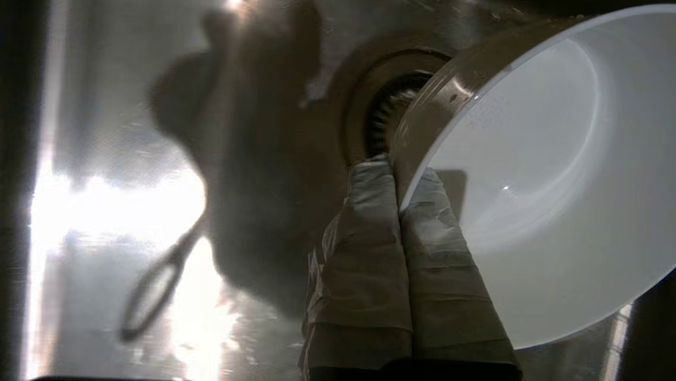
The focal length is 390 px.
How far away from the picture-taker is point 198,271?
26.3 cm

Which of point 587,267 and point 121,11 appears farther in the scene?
point 121,11

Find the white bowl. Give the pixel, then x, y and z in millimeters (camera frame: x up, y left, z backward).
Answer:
(570, 175), at (7, -106, -174)

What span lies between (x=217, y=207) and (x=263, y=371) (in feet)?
0.385

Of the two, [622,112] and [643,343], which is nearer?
[622,112]

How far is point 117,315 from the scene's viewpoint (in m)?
0.254

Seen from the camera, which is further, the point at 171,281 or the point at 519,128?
the point at 171,281

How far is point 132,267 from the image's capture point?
25.6 centimetres

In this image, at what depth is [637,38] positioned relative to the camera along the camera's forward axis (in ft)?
0.415

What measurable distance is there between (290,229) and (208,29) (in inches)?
5.59

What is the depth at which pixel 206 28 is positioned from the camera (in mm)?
260

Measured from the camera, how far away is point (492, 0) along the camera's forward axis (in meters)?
0.283

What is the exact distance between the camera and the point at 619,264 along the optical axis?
0.530 feet

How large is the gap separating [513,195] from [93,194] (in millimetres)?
244

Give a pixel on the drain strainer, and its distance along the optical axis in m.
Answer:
(384, 105), 0.277 m

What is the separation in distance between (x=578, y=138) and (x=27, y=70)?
29.5cm

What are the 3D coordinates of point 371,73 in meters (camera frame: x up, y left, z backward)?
(0.081, -0.023, -0.274)

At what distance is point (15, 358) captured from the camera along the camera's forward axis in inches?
9.52

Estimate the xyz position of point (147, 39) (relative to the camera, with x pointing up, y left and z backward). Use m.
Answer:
(0.095, 0.120, -0.253)
